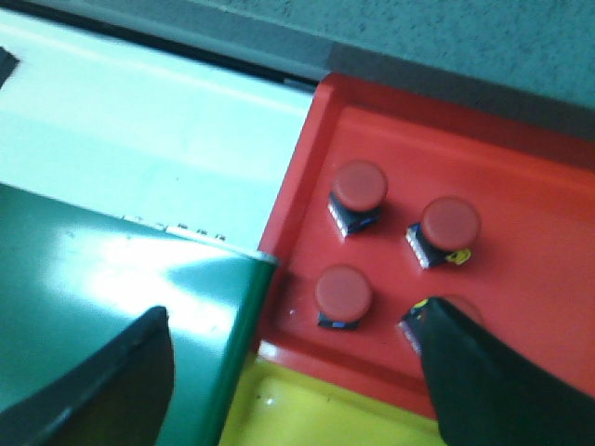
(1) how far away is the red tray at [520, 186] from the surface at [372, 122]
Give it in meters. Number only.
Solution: 0.135
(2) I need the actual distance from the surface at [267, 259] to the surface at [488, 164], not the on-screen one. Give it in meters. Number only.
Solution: 0.216
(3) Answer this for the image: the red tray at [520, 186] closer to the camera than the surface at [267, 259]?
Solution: no
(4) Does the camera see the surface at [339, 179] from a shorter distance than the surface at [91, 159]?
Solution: yes
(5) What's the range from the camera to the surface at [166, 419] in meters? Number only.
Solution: 0.279
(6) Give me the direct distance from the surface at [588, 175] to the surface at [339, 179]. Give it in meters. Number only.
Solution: 0.227
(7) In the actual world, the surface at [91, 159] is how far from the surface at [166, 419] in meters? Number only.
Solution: 0.236
